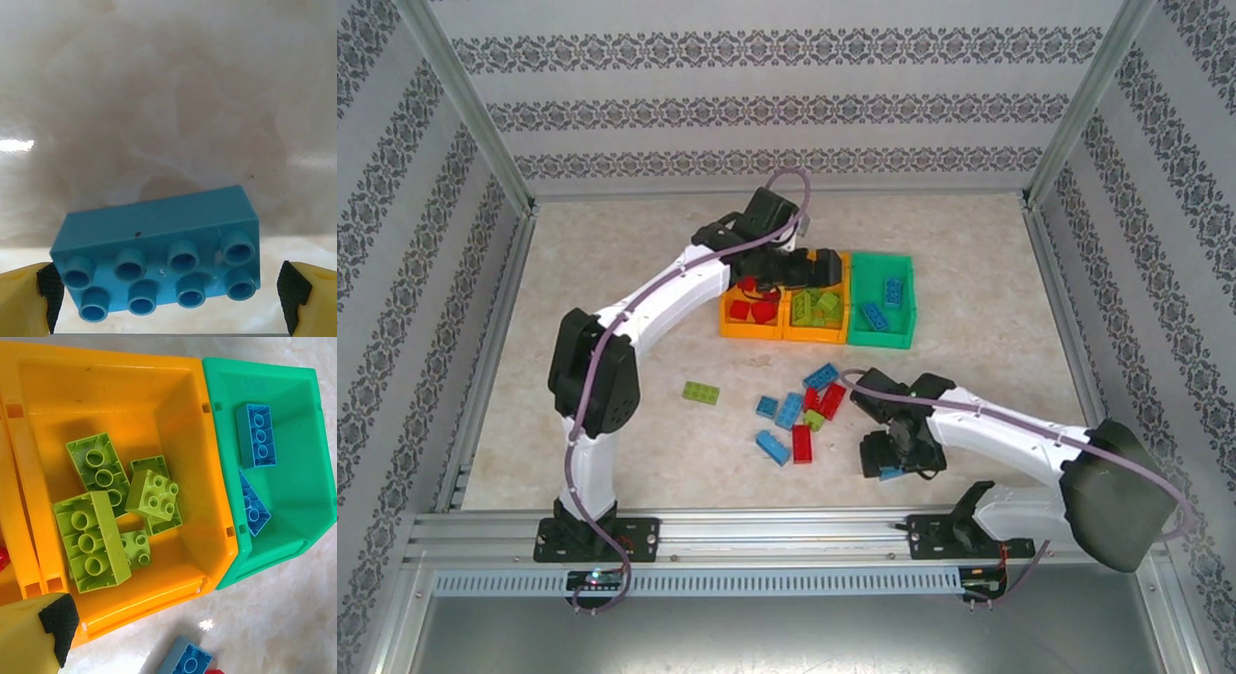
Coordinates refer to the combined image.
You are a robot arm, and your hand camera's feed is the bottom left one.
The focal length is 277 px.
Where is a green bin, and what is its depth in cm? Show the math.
Pixel: (297, 421)
Opposite edges: (266, 363), (279, 563)
Apparent size = sqrt((279 - 266)^2 + (563 - 363)^2) = 200 px
Real size ≈ 18.4 cm
Depth = focal length * real size / apparent size = 277 * 18.4 / 200 = 25.5 cm
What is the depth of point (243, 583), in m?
0.300
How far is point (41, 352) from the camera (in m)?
0.141
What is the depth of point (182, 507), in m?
0.241
